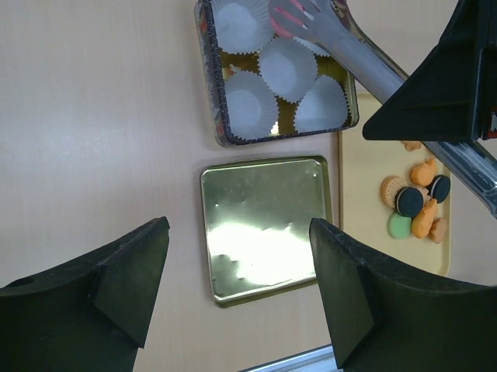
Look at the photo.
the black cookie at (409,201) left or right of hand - Right.
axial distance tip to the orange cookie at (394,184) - 21 cm.
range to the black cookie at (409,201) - 45 cm.
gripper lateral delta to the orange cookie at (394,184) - Right by 22 cm.
